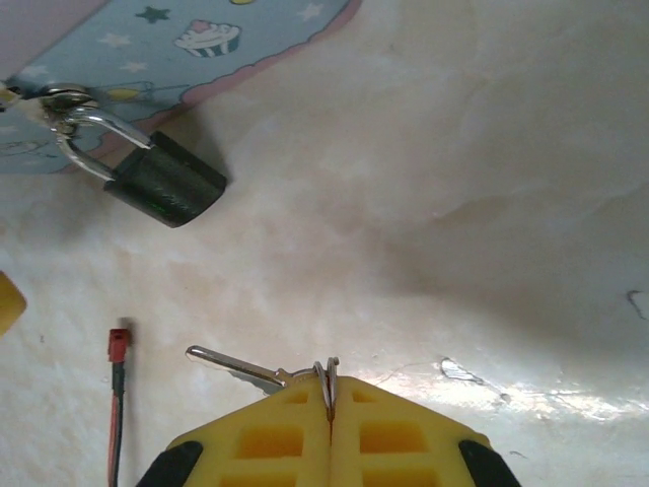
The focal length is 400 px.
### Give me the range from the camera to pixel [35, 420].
25.2cm

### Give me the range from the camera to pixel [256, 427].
7.0cm

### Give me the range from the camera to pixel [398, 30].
10.8cm

